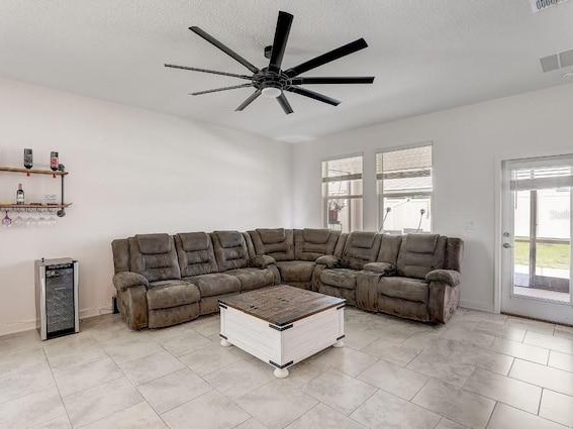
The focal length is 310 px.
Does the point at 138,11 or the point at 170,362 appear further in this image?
the point at 170,362

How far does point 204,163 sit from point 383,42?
334cm

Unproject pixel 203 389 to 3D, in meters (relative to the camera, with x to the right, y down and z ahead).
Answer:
(-0.63, 1.33, 2.38)

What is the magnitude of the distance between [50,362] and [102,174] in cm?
232

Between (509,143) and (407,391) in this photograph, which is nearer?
(407,391)

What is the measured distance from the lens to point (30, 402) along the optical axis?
217 centimetres

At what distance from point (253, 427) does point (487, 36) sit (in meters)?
3.48

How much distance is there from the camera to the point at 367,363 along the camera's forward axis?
2808 millimetres

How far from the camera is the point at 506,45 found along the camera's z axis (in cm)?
284

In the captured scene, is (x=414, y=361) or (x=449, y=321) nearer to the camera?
(x=414, y=361)

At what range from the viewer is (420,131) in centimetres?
491

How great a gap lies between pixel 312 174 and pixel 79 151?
13.3 ft

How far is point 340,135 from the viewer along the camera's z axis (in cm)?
593

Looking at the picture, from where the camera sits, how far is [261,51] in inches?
113

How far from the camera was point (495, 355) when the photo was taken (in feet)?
9.81

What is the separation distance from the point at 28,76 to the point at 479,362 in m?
5.36

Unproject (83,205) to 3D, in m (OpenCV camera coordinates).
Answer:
(-2.60, -0.12, 3.93)

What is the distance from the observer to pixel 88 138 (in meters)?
3.98

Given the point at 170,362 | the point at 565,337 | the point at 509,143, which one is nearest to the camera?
the point at 170,362

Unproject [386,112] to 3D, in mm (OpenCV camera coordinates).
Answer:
(1478, -1516, 4709)

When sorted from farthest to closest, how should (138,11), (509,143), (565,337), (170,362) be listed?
(509,143) → (565,337) → (170,362) → (138,11)

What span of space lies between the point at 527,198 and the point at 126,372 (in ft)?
16.1

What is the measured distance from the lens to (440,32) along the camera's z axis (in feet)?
8.59
